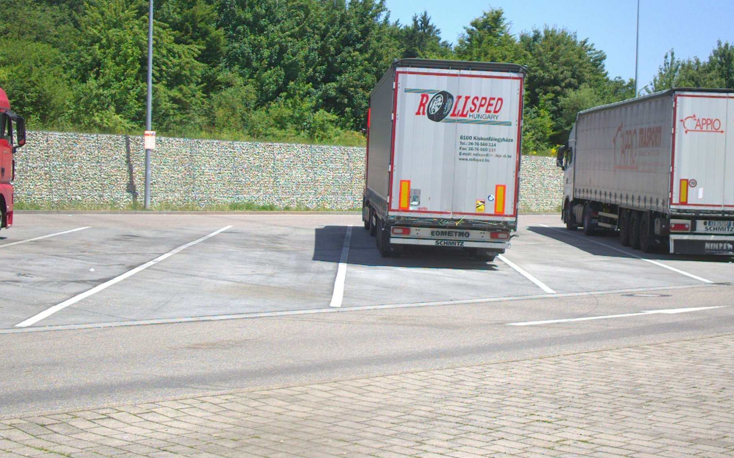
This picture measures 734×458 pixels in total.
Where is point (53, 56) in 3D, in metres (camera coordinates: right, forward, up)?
(-11.32, 49.69, 6.19)

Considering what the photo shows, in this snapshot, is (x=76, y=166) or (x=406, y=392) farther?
(x=76, y=166)

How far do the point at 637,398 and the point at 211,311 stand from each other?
904 cm

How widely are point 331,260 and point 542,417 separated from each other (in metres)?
18.7

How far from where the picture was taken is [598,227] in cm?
4307

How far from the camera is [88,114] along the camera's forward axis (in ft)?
164

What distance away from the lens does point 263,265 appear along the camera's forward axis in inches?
1004

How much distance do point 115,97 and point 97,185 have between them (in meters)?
4.63

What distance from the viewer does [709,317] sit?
17661mm

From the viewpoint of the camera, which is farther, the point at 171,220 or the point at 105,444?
the point at 171,220

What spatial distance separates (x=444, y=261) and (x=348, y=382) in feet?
58.6

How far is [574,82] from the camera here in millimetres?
70390

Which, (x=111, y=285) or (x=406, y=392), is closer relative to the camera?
(x=406, y=392)

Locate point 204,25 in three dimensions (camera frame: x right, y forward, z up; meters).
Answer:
(-6.54, 55.31, 8.14)

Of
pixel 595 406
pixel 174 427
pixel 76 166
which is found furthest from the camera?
pixel 76 166

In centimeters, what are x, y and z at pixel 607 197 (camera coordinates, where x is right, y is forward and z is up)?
(724, 4148, 95)

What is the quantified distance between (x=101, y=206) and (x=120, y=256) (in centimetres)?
2052

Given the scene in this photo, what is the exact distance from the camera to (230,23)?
5747cm

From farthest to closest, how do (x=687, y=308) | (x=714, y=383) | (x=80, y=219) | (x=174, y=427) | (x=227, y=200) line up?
(x=227, y=200) → (x=80, y=219) → (x=687, y=308) → (x=714, y=383) → (x=174, y=427)

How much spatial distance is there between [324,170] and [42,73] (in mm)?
11899

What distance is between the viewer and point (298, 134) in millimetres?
56654

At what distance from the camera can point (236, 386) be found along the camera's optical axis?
35.6ft

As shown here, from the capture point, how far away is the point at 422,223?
87.4 ft
